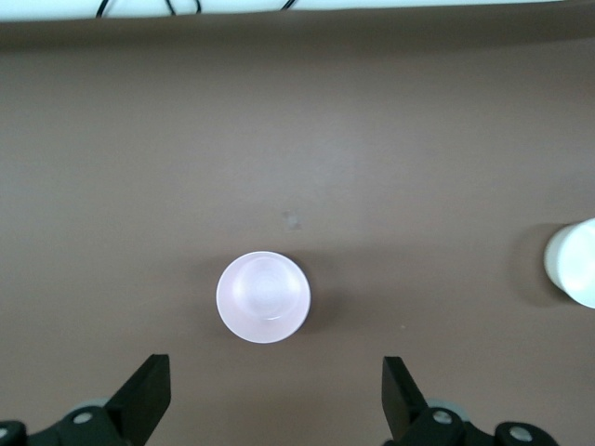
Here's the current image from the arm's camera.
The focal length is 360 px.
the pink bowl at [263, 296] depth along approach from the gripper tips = 33 cm.
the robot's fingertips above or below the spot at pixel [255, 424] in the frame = Above.
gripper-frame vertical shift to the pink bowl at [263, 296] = Down 6 cm.
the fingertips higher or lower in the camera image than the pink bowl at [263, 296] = Lower.
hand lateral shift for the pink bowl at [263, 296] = Left 4 cm.
